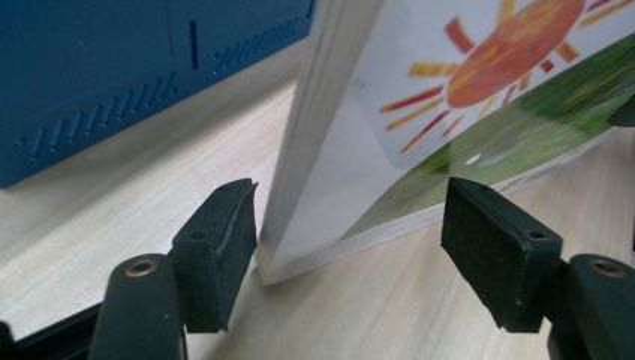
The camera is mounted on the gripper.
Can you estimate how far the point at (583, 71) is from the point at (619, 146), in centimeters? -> about 22 cm
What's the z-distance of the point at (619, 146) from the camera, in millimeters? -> about 254 mm
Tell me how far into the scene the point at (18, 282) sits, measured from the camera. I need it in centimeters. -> about 10 cm
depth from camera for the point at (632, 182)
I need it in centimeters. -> about 23 cm
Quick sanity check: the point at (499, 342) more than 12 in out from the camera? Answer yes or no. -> no
